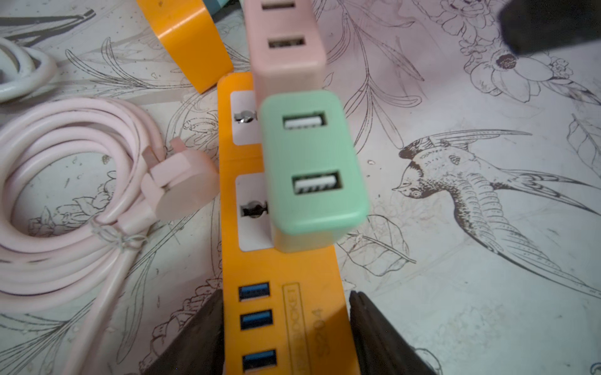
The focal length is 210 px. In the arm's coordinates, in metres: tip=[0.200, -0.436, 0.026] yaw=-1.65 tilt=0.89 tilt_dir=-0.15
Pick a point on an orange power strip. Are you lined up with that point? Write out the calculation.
Orange power strip: at (312, 269)
Where the gripper would land, going straight down: (291, 302)
Error right in the image ≈ 0.006 m
Error up in the image ≈ 0.013 m
Image right, in the arm's axes = (cos(yaw), sin(yaw)) = (cos(-1.65), sin(-1.65)) = (-0.079, -0.997)
Image up, in the arm's axes = (-sin(yaw), cos(yaw)) = (0.997, -0.079)
Move = error right × image right + error up × image up = 0.006 × (-0.079, -0.997) + 0.013 × (0.997, -0.079) = (0.012, -0.007) m
New position = tip + move = (0.200, -0.436) + (0.012, -0.007) = (0.212, -0.443) m
Distance to move = √(0.012² + (-0.007)²) = 0.014 m
Lined up (within 0.02 m)? 0.014 < 0.02, so yes
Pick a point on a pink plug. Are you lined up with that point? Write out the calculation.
Pink plug: at (285, 61)
Where the gripper would land, going straight down: (291, 302)
Error right in the image ≈ -0.007 m
Error up in the image ≈ 0.062 m
Image right, in the arm's axes = (cos(yaw), sin(yaw)) = (cos(-1.65), sin(-1.65)) = (-0.079, -0.997)
Image up, in the arm's axes = (-sin(yaw), cos(yaw)) = (0.997, -0.079)
Move = error right × image right + error up × image up = -0.007 × (-0.079, -0.997) + 0.062 × (0.997, -0.079) = (0.062, 0.002) m
New position = tip + move = (0.200, -0.436) + (0.062, 0.002) = (0.262, -0.434) m
Distance to move = √(0.062² + 0.002²) = 0.062 m
Lined up (within 0.02 m)? 0.062 ≥ 0.02, so no
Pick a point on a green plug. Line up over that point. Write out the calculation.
Green plug: at (312, 163)
Where the gripper would land, going straight down: (291, 302)
Error right in the image ≈ 0.000 m
Error up in the image ≈ 0.034 m
Image right, in the arm's axes = (cos(yaw), sin(yaw)) = (cos(-1.65), sin(-1.65)) = (-0.079, -0.997)
Image up, in the arm's axes = (-sin(yaw), cos(yaw)) = (0.997, -0.079)
Move = error right × image right + error up × image up = 0.000 × (-0.079, -0.997) + 0.034 × (0.997, -0.079) = (0.034, -0.003) m
New position = tip + move = (0.200, -0.436) + (0.034, -0.003) = (0.234, -0.439) m
Distance to move = √(0.034² + (-0.003)²) = 0.034 m
Lined up before the move (within 0.02 m)? 0.034 ≥ 0.02, so no
